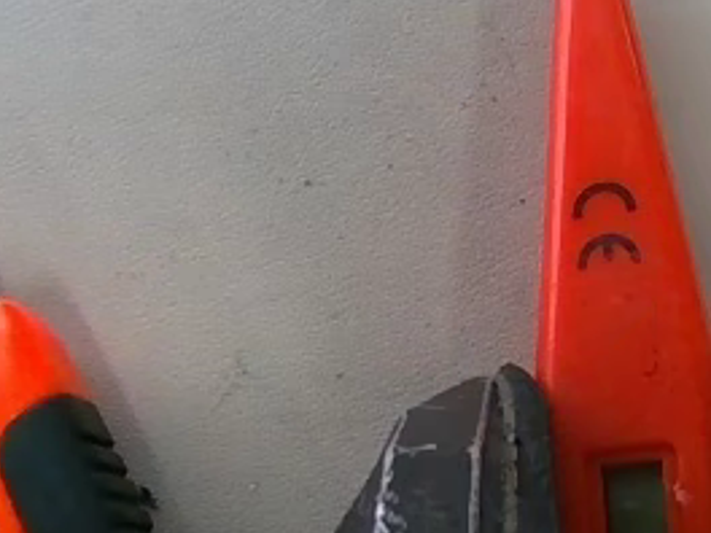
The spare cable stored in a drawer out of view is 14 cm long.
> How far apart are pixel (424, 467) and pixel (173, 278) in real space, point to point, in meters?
0.04 m.
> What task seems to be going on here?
The gripper seems to be reaching for or handling the red-orange device beside it.
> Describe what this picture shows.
A tapered red-orange device with a CE mark and a small display window lies on a pale grey textured surface, with a worn dark gripper finger next to it and part of an orange and black object at the left edge.
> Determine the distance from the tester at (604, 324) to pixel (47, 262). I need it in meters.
0.06 m.
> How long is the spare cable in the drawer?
14 cm
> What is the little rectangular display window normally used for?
Showing a reading
